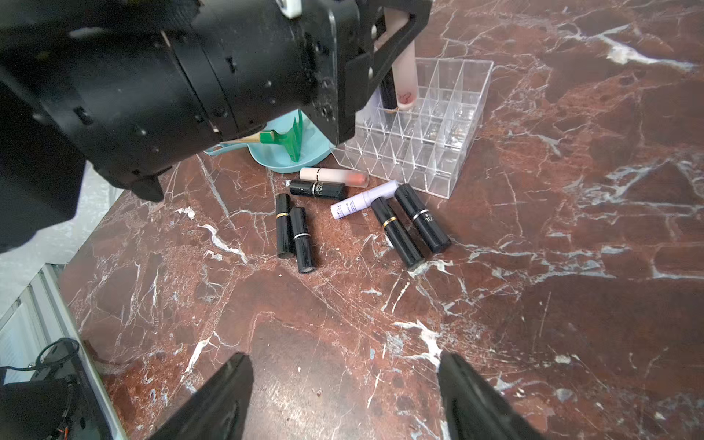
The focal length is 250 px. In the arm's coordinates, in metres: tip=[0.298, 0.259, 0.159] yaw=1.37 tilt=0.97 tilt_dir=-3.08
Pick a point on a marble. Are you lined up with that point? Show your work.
Marble: pixel (561, 292)
Spot straight below the gripper: (404, 357)
Offset right in the image ≈ 0.130 m
Offset up in the image ≈ 0.046 m
Image right, in the arm's axes = (cos(yaw), sin(yaw)) = (cos(1.37), sin(1.37)) = (0.199, 0.980)
Image up, in the arm's axes = (-sin(yaw), cos(yaw)) = (-0.980, 0.199)
Move = offset right × image right + offset up × image up = 0.130 × (0.199, 0.980) + 0.046 × (-0.980, 0.199) = (-0.019, 0.137) m
New position = tip + move = (0.298, 0.259) + (-0.019, 0.137) = (0.279, 0.396) m
Length of the move = √((-0.019)² + 0.137²) = 0.138 m
Lined up (within 0.02 m)? 0.138 ≥ 0.02, so no
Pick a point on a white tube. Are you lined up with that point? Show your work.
White tube: pixel (358, 202)
Spot straight below the gripper: (404, 357)
Offset right in the image ≈ -0.035 m
Offset up in the image ≈ 0.147 m
Image right, in the arm's axes = (cos(yaw), sin(yaw)) = (cos(1.37), sin(1.37)) = (0.199, 0.980)
Image up, in the arm's axes = (-sin(yaw), cos(yaw)) = (-0.980, 0.199)
Move = offset right × image right + offset up × image up = -0.035 × (0.199, 0.980) + 0.147 × (-0.980, 0.199) = (-0.151, -0.005) m
New position = tip + move = (0.298, 0.259) + (-0.151, -0.005) = (0.147, 0.254) m
Length of the move = √((-0.151)² + (-0.005)²) = 0.151 m
Lined up (within 0.02 m)? 0.151 ≥ 0.02, so no
